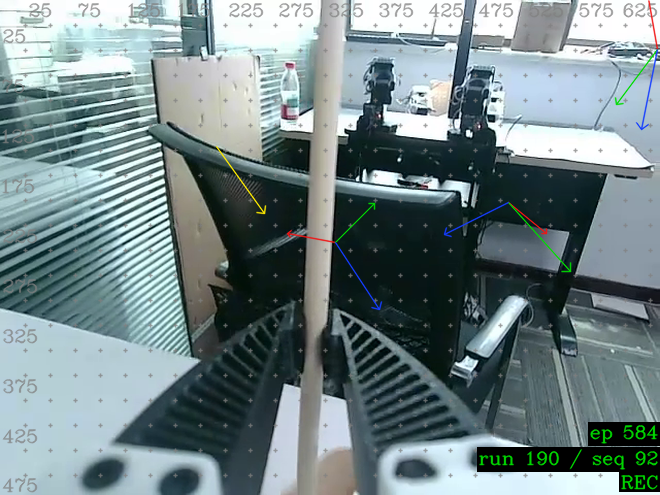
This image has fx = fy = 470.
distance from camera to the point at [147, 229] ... 97.7 centimeters.
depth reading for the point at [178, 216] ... 91.6 centimeters.
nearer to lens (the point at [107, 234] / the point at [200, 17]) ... The point at [107, 234].
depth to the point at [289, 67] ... 146.2 centimeters.
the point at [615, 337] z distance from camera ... 178.3 centimeters.
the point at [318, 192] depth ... 12.9 centimeters.
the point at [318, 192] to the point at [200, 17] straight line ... 109.7 centimeters.
